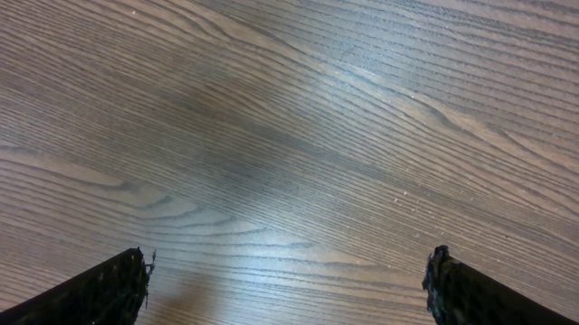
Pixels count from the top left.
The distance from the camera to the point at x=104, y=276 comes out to 3.0in.
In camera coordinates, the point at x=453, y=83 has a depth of 9.6in.
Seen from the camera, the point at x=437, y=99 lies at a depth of 9.8in.
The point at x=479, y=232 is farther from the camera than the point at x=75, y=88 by 1.8in.
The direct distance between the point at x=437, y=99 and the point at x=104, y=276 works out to 10.2in.
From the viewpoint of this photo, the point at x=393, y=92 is 9.7in away.
